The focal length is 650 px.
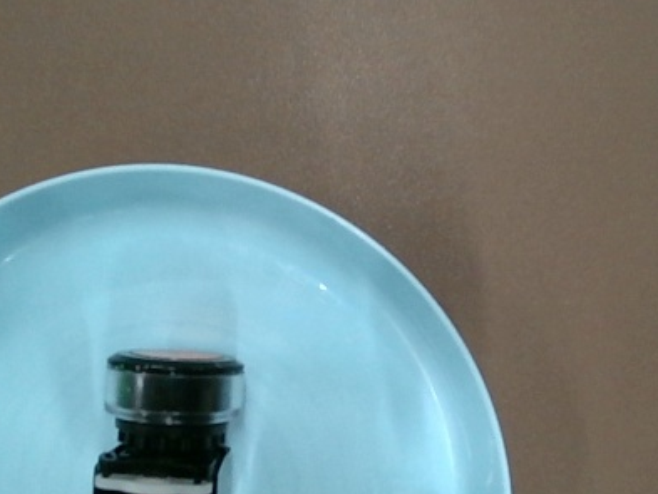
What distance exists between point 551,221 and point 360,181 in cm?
5.6

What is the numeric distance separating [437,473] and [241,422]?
5.7 centimetres

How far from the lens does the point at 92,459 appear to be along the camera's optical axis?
0.590ft

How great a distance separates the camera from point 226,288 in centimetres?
18.3

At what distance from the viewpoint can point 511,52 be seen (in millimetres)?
193

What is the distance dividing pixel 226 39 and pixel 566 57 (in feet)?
0.322

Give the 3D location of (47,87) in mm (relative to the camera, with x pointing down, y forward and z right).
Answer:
(-46, 189, -82)

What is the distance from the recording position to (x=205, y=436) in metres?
0.156

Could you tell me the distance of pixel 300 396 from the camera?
182mm

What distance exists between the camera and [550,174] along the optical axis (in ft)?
0.628

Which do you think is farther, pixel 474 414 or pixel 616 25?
pixel 616 25

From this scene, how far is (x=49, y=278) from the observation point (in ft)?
0.593

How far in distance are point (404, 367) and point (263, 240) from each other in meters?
0.053

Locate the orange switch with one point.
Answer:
(163, 493)

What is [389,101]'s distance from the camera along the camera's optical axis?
0.191 m

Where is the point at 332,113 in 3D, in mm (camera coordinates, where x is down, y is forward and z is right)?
(-38, 191, 1)
